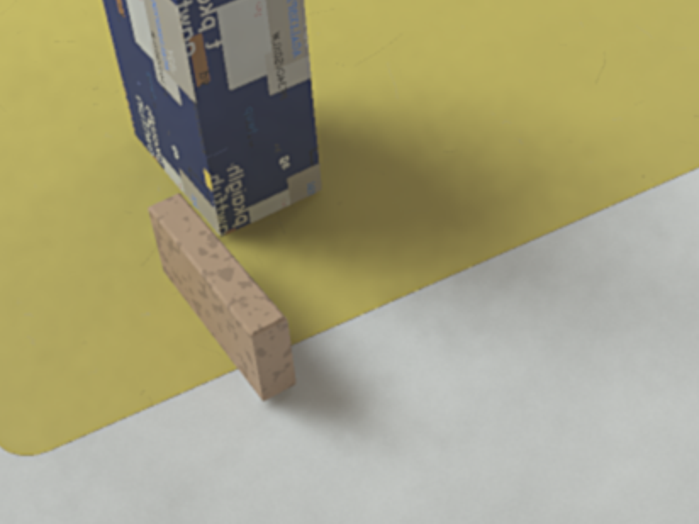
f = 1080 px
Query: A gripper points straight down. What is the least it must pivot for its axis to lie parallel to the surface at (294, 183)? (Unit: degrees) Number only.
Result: 0
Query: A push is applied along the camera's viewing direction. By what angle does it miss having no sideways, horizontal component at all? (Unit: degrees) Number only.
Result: 45
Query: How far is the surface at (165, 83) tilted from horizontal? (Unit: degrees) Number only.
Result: 90
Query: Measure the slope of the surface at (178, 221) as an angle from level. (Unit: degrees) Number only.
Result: 0
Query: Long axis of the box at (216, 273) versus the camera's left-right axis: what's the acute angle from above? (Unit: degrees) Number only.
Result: 57
